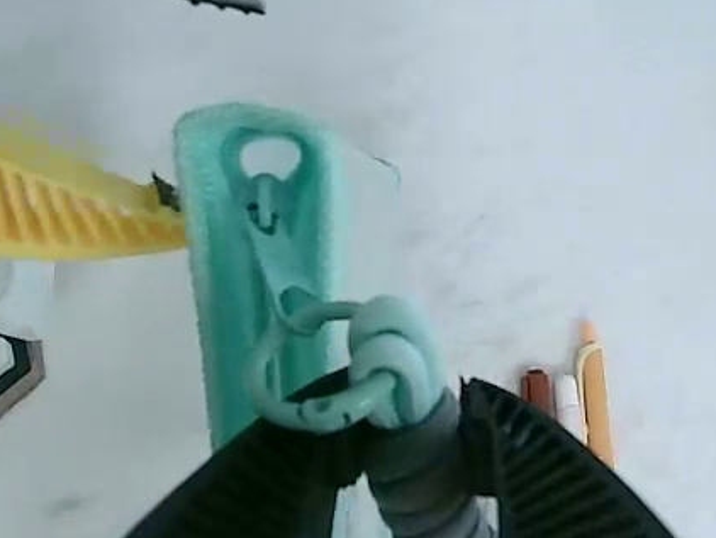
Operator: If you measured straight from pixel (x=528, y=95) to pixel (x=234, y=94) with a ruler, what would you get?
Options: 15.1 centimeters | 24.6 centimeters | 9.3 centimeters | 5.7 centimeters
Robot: 15.1 centimeters
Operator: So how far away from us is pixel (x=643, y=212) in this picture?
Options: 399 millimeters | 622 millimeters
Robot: 399 millimeters
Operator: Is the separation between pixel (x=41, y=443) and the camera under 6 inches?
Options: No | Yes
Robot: No
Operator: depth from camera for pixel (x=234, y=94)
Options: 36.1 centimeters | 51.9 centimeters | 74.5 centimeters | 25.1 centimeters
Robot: 36.1 centimeters
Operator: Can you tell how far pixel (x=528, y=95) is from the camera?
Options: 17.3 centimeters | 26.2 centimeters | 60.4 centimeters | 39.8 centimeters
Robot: 39.8 centimeters
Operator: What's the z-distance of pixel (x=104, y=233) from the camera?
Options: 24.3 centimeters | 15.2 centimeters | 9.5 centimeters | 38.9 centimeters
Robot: 15.2 centimeters
